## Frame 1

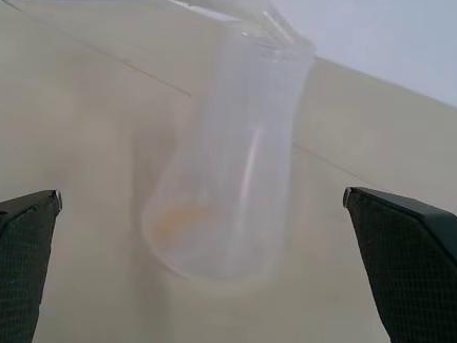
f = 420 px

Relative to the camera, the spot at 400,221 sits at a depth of 81 mm.
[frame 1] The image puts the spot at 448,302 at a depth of 68 mm.
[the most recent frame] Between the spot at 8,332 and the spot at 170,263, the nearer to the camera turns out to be the spot at 8,332.
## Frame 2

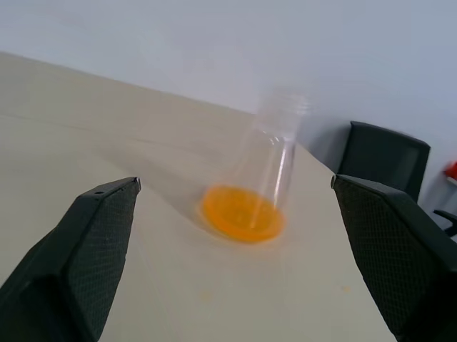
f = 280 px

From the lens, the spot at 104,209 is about 72 mm away.
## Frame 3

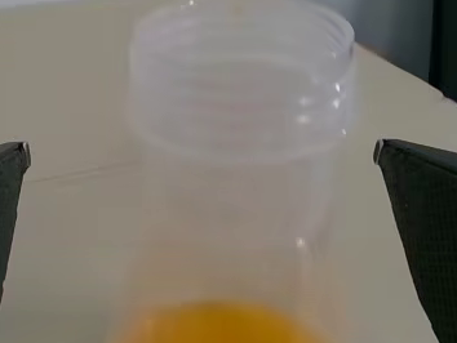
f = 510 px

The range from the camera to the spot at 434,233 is 86 mm.
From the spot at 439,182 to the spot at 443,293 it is 17 mm.
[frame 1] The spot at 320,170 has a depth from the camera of 376 mm.
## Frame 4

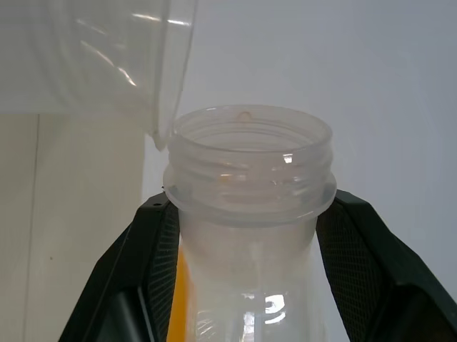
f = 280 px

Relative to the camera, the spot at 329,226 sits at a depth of 81 mm.
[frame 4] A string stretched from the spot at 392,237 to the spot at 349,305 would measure 20 mm.
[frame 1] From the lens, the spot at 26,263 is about 74 mm away.
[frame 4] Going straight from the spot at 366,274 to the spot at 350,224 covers 12 mm.
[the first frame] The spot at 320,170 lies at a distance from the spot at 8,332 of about 333 mm.
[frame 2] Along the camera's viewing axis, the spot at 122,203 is 87 mm out.
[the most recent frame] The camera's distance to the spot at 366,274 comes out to 64 mm.
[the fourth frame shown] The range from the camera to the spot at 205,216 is 78 mm.
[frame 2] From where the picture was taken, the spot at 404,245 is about 64 mm away.
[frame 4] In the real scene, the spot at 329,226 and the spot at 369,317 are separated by 25 mm, point to point.
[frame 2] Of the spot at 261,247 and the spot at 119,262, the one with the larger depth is the spot at 261,247.
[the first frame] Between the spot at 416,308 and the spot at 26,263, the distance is 71 mm.
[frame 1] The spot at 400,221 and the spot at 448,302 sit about 17 mm from each other.
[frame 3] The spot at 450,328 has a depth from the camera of 82 mm.
